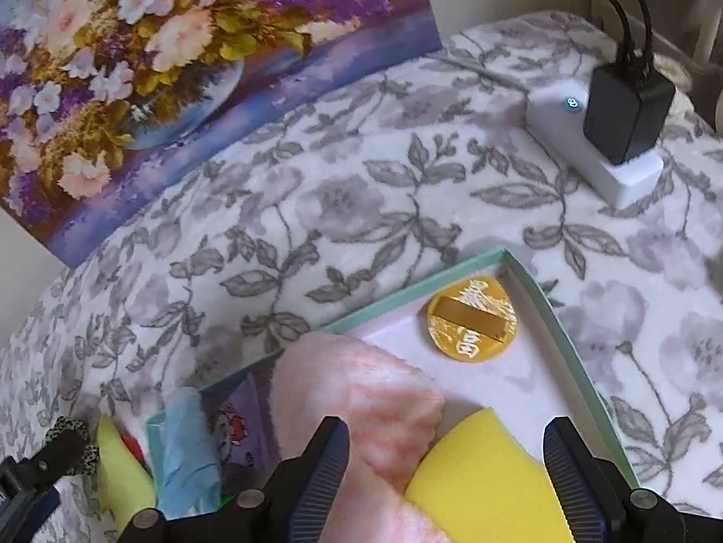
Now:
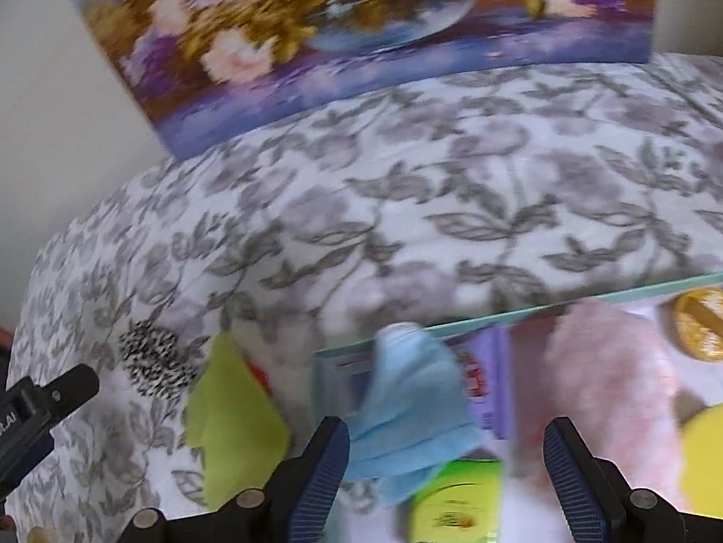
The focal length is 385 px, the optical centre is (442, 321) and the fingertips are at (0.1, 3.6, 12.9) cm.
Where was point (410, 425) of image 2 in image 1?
[182, 472]
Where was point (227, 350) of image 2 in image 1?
[108, 430]
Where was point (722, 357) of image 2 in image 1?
[493, 353]
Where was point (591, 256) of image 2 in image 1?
[349, 281]
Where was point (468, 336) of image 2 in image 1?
[233, 387]
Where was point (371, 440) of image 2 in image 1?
[169, 487]
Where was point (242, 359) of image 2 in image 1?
[119, 435]
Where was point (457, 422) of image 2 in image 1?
[199, 465]
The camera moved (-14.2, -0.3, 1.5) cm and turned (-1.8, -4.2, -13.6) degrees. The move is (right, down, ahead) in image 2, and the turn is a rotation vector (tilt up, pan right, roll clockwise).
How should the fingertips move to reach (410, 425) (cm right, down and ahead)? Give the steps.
Match in image 1: (182, 472)
Lens distortion: too large to triangulate
Depth ~ 17.5 cm
Right of the camera = (x - centre x) * depth / focal length = (410 - 442) * 17.5 / 385 = -1.5 cm
Down from the camera = (y - centre y) * depth / focal length = (425 - 321) * 17.5 / 385 = 4.7 cm
Offset = (right, down, depth) - fingertips = (-1.5, 4.7, 17.5) - (0.1, 3.6, 12.9) = (-1.6, 1.1, 4.6) cm
Would closing now pinch that exact spot? no
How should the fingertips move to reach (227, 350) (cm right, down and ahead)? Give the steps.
Match in image 1: (108, 430)
Lens distortion: too large to triangulate
Depth ~ 24.3 cm
Right of the camera ~ -15.3 cm
Down from the camera ~ 2.0 cm
Offset = (right, down, depth) - fingertips = (-15.3, 2.0, 24.3) - (0.1, 3.6, 12.9) = (-15.4, -1.6, 11.4) cm
Would closing now pinch that exact spot? no
